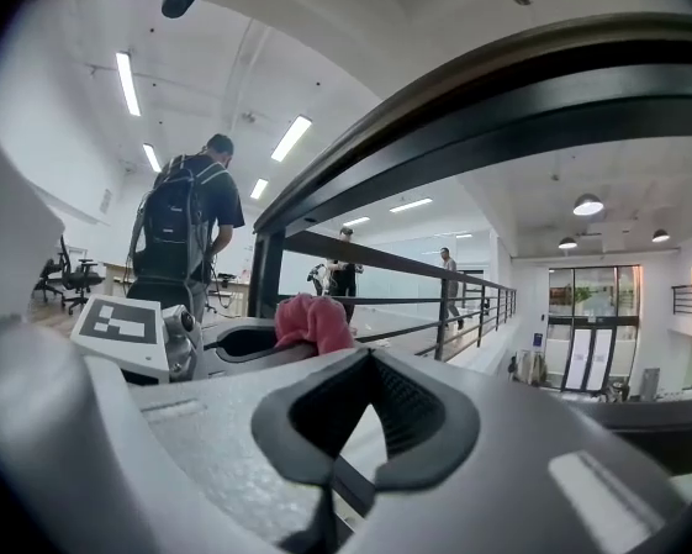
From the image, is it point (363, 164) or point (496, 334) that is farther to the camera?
point (496, 334)

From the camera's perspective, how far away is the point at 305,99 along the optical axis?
6.764 feet

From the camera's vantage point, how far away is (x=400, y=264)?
0.89 meters

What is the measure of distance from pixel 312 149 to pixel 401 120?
12.572 ft

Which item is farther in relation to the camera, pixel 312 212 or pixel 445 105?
pixel 312 212

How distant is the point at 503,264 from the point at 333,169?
205.92 inches

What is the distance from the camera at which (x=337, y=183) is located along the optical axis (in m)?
0.19

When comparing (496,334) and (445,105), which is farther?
(496,334)

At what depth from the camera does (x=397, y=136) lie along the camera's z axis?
11.7cm

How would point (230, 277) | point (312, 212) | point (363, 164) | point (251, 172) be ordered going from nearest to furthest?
point (363, 164) < point (312, 212) < point (230, 277) < point (251, 172)

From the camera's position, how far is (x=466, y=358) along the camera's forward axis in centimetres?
159.2

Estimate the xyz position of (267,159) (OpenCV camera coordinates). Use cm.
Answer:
(-180.0, -251.2, 355.1)

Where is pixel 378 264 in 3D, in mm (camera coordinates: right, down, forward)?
(142, -54, 815)

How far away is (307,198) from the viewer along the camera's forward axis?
242 millimetres

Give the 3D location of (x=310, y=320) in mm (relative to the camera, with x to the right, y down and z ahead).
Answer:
(-31, 38, 162)

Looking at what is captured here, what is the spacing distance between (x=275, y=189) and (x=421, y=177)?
18.109 feet

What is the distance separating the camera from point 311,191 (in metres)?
0.23

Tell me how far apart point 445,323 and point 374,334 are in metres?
0.74

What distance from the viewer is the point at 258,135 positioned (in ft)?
9.30

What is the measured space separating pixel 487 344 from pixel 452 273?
5.118 feet

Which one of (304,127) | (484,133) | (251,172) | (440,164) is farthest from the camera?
(251,172)

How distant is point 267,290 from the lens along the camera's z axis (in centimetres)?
40.6

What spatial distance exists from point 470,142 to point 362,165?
0.10 meters
